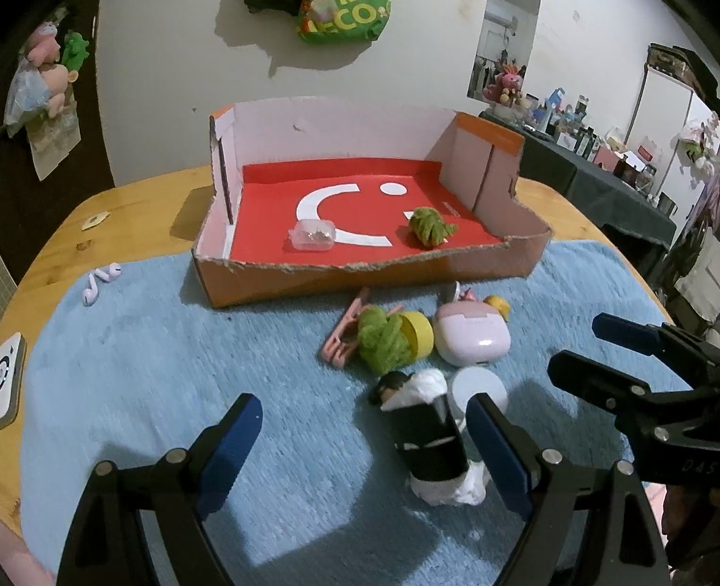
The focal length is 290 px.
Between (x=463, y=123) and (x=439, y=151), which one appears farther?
(x=439, y=151)

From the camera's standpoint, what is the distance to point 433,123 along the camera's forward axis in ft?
1.04

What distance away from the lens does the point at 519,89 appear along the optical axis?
38.42 inches

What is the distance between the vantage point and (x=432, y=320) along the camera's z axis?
7.74 inches

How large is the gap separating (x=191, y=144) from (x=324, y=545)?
1480 mm

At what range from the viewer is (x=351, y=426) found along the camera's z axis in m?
0.14

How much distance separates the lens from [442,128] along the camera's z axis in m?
0.32

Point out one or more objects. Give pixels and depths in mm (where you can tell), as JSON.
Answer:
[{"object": "cardboard box", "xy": [364, 272], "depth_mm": 176}, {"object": "counter", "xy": [139, 192], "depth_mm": 346}, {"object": "green pom", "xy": [429, 227], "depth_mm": 238}, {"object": "clear case", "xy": [313, 233]}]

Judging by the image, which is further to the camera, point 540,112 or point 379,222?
point 540,112

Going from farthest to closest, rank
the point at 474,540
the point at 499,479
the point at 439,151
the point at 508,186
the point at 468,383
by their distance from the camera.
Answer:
1. the point at 439,151
2. the point at 508,186
3. the point at 468,383
4. the point at 474,540
5. the point at 499,479

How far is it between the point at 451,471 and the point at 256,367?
0.12 metres

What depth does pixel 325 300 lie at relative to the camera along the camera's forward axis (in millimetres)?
201

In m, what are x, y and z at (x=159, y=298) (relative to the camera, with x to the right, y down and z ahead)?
(-0.157, 0.001, 0.188)

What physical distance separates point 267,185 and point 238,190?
0.04 metres

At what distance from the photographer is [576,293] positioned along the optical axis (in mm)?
242

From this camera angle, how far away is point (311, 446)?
0.430 feet

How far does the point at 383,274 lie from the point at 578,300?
212mm

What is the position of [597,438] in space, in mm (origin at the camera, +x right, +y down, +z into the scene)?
(168, 98, 133)
